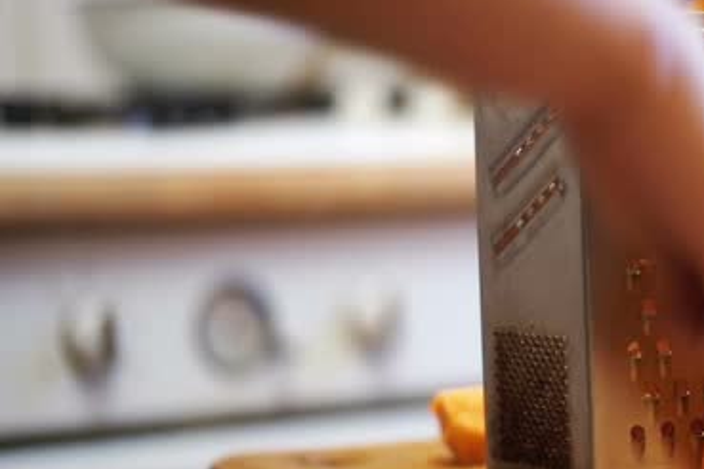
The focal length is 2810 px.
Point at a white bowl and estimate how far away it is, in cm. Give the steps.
Position in the image: (201, 48)
Endpoints: (86, 27), (319, 67)
Apparent size = √((319 - 86)² + (67 - 27)²) = 236 px
Real size ≈ 19.2 cm
Depth = focal length × real size / apparent size = 2810 × 19.2 / 236 = 228.6 cm
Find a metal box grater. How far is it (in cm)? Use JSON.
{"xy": [609, 321], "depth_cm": 114.5}
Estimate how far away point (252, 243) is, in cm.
215.2
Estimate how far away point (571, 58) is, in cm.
91.6
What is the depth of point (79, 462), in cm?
207.1
